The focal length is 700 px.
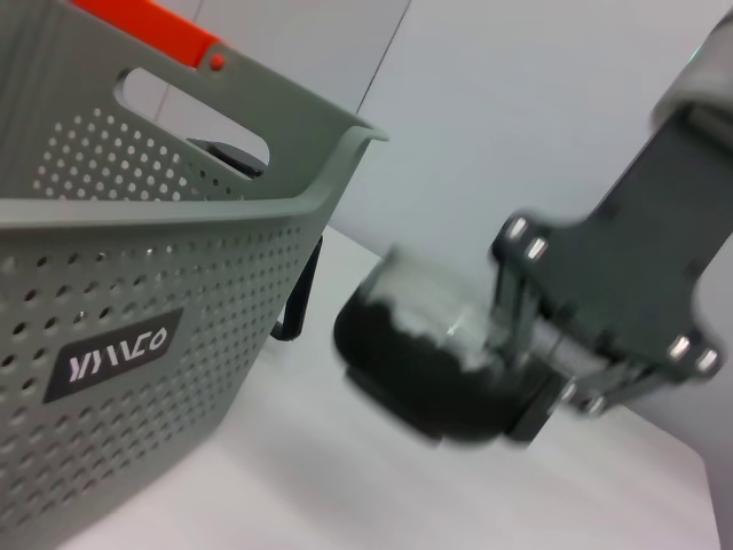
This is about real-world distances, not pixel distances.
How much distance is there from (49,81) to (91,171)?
5.8 cm

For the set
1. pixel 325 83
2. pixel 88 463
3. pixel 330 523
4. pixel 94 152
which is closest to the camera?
pixel 88 463

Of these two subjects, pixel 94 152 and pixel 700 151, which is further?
pixel 94 152

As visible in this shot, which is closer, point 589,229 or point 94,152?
point 589,229

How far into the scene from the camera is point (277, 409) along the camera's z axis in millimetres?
451

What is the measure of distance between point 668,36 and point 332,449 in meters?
0.640

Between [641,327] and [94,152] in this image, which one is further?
[94,152]

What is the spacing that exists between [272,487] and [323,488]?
0.034m

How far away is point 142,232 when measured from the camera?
0.656ft

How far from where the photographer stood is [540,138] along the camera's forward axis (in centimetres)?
85.8

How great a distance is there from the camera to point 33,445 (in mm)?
213

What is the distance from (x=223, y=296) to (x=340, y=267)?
0.522 m

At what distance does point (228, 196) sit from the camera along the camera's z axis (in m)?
0.412

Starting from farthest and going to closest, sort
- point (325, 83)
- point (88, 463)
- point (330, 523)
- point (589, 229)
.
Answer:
point (325, 83) > point (330, 523) > point (589, 229) > point (88, 463)

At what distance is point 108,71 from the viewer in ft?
1.399

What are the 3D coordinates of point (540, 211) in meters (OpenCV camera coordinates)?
(0.225, -0.086, 0.872)

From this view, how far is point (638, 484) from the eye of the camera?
630mm

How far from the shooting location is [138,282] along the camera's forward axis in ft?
0.709

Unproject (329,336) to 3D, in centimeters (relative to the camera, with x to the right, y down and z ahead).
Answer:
(-2.6, 4.8, 59.9)

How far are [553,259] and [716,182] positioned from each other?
0.067 m

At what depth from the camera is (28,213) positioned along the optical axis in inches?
6.10

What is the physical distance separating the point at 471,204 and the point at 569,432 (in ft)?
1.119

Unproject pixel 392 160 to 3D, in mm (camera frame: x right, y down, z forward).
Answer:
(43, -159, 925)
